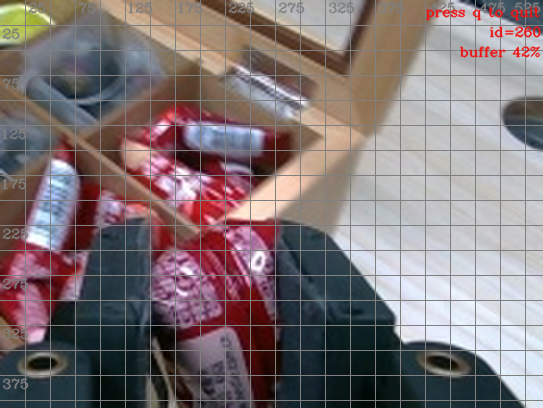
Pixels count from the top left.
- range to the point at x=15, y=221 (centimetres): 21.7
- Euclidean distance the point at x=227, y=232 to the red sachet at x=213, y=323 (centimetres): 1.5
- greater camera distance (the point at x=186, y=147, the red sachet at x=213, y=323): point at x=186, y=147
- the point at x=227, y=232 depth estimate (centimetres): 9.5
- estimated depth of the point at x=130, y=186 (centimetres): 21.5
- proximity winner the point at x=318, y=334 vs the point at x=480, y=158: point at x=318, y=334
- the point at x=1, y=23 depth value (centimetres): 30.6
